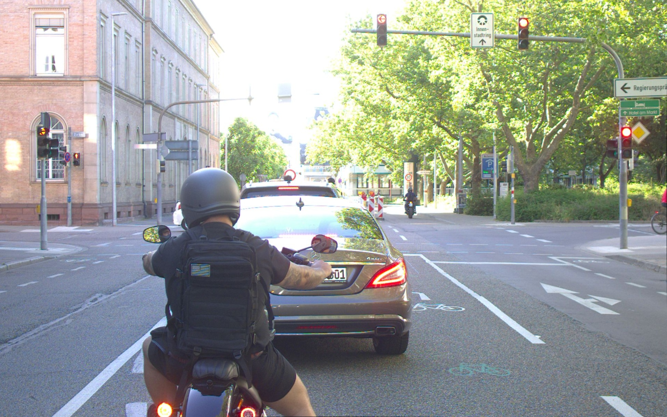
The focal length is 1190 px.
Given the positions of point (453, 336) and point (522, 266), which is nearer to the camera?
point (453, 336)

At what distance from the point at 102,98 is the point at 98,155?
229 cm

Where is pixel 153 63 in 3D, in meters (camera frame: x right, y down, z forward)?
(-9.03, -7.10, 60.43)

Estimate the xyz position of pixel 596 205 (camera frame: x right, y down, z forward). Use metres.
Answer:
(11.89, 0.07, 53.22)

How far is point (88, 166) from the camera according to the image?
159ft

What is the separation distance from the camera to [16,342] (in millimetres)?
12428

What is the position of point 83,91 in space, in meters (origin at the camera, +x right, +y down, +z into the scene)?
(-10.08, -4.57, 48.35)

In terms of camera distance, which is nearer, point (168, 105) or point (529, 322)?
point (529, 322)

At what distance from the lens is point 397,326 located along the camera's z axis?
31.8 ft

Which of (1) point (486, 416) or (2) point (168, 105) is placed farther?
(2) point (168, 105)

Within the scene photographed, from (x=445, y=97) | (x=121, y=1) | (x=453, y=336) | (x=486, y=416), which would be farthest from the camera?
(x=445, y=97)

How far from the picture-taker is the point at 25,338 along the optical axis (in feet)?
41.4

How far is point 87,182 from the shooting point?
48427mm

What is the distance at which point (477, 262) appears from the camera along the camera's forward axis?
985 inches

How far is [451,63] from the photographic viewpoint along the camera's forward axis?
59.8 metres

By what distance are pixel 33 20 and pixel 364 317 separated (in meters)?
41.4

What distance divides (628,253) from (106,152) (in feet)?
84.2

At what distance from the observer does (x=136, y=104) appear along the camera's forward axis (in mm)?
55477

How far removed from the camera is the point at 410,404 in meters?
8.47

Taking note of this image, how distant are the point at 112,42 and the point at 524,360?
138 ft

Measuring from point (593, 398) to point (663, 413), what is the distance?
72 cm

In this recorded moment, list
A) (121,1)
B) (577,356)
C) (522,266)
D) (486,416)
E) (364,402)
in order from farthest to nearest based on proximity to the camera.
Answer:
(121,1) → (522,266) → (577,356) → (364,402) → (486,416)

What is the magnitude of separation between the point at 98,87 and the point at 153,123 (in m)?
12.1
